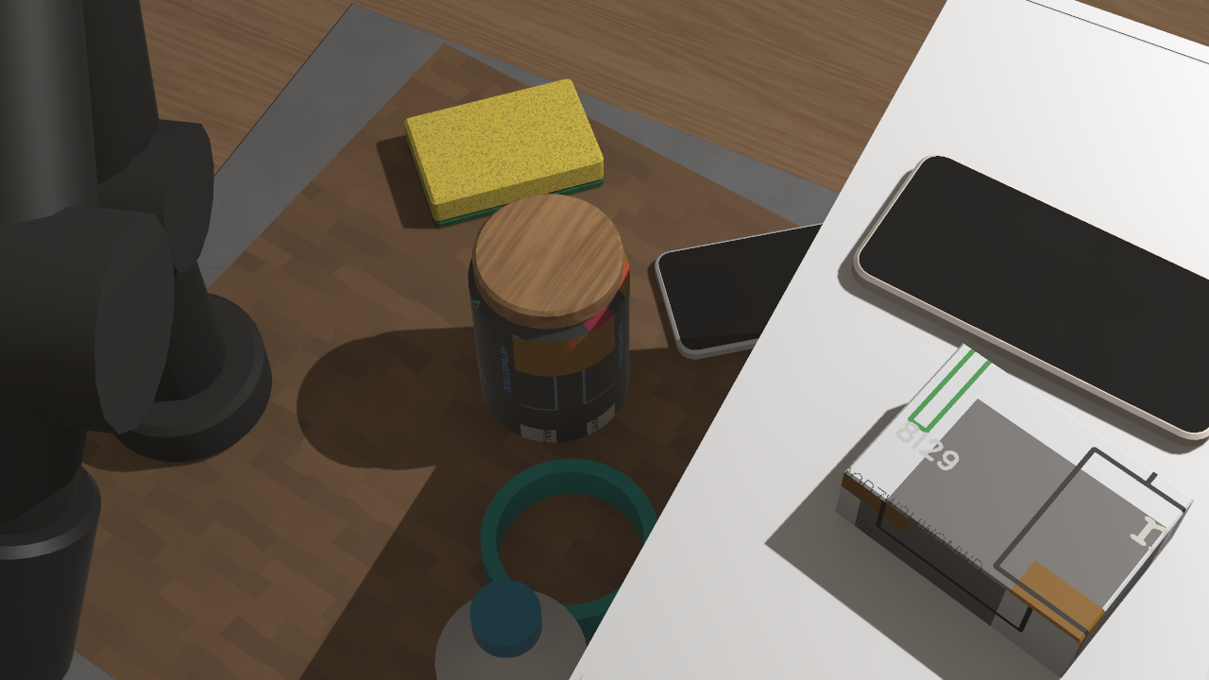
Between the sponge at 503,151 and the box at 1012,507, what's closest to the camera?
The box
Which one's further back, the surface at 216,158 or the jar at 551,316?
The surface at 216,158
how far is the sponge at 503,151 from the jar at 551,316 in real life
20.9 cm
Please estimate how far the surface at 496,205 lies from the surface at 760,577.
48.0 cm
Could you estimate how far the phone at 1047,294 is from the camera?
66.9 cm
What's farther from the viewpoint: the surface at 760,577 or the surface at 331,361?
The surface at 331,361
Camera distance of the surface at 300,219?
105.9 cm
